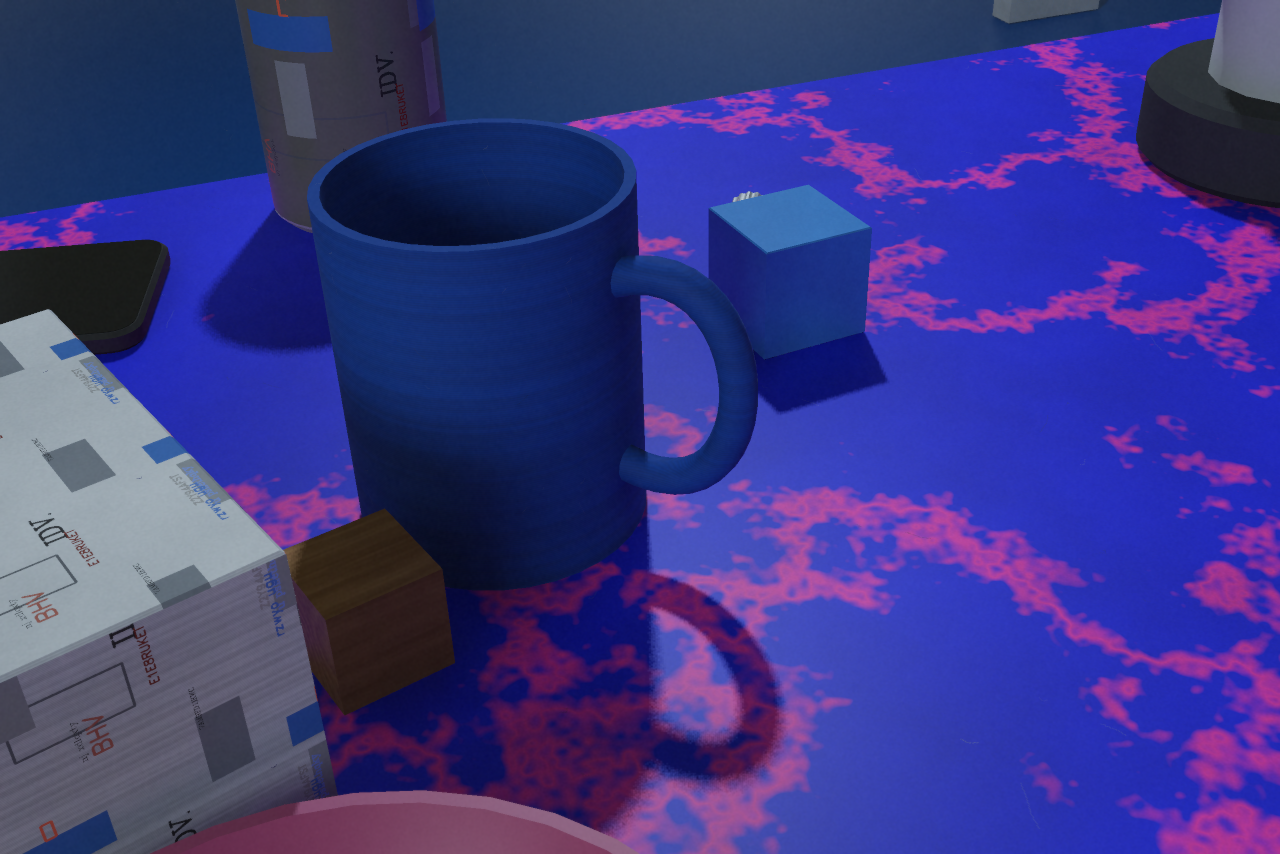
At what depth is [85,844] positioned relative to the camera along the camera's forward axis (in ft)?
0.842

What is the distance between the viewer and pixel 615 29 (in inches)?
128.70

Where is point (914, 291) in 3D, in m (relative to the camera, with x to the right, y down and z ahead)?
(0.099, -0.049, 0.504)

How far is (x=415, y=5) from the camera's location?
52.0 centimetres

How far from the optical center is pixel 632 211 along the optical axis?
34.6cm

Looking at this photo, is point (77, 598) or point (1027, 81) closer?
point (77, 598)

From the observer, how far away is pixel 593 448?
36.0cm

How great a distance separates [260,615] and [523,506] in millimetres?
107

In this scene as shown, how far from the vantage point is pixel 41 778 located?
0.802 ft

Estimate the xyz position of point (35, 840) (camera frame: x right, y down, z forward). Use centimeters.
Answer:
(-10.8, 7.4, 24.9)

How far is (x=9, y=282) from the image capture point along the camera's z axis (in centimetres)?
51.2

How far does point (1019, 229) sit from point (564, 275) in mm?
275

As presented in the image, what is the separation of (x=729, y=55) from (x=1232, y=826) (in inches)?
115.70

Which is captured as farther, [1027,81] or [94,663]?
[1027,81]

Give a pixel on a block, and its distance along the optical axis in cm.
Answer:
(370,609), 32.5 cm

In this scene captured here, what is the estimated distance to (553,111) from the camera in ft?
9.314

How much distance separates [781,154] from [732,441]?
0.292 meters

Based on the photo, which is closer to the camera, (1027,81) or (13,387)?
(13,387)
